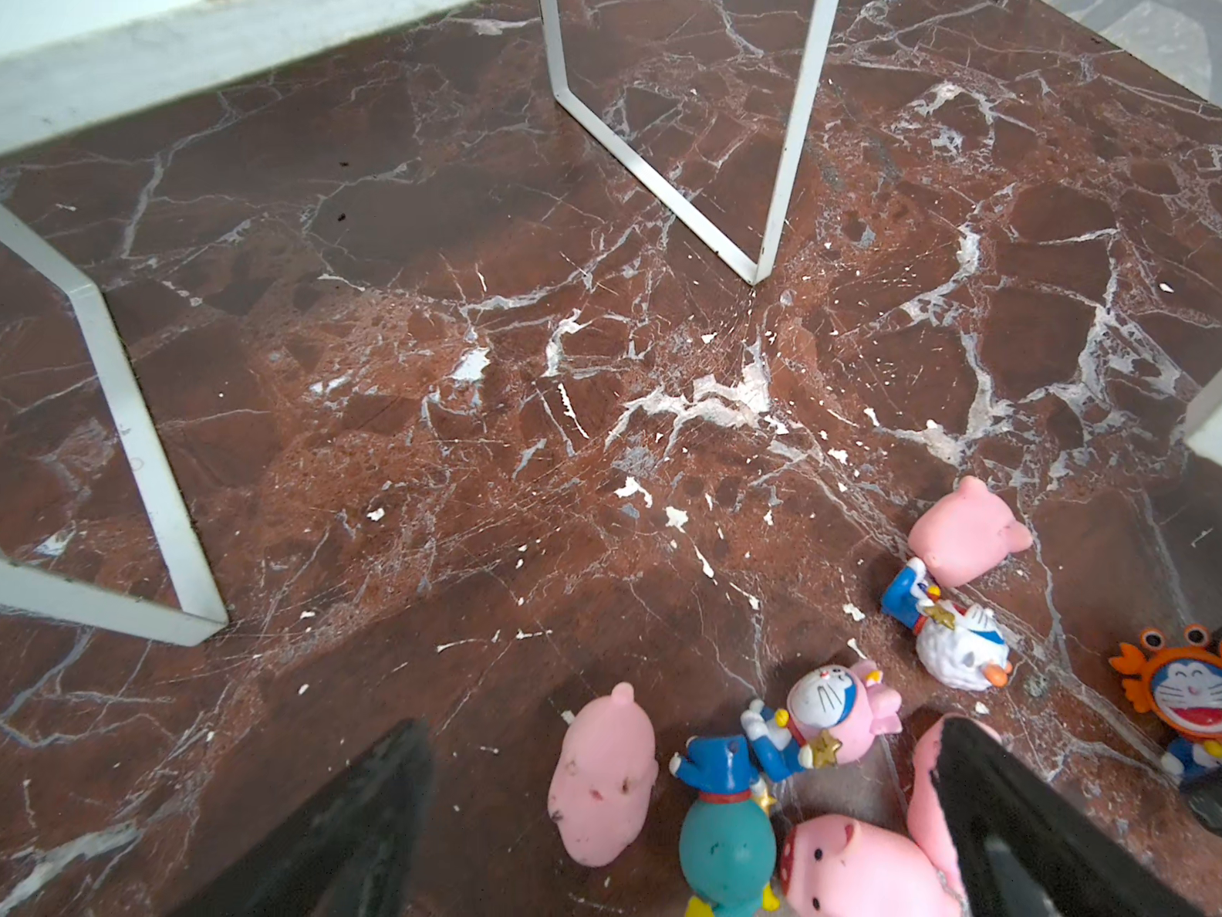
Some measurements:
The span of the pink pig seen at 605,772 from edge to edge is three centimetres.
